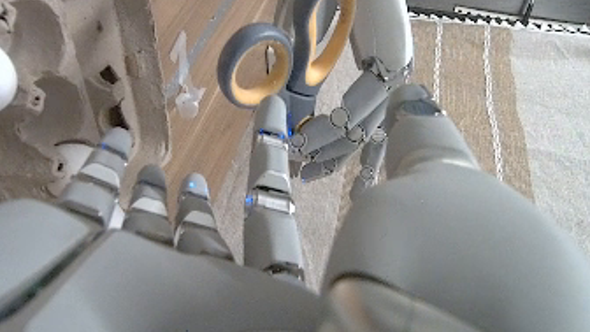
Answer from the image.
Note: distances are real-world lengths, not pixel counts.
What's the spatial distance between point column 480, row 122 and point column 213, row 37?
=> 54.2cm
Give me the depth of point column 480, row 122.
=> 79.0cm
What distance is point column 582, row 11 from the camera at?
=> 193.6cm
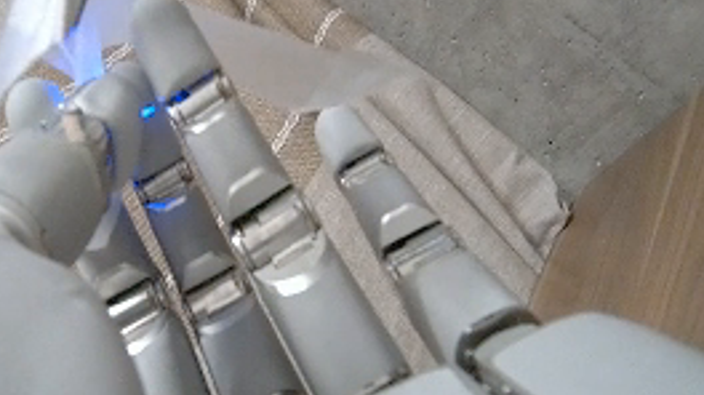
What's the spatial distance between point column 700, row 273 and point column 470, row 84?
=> 44.6cm
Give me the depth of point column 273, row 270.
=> 11.3cm
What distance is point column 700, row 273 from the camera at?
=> 49.1cm
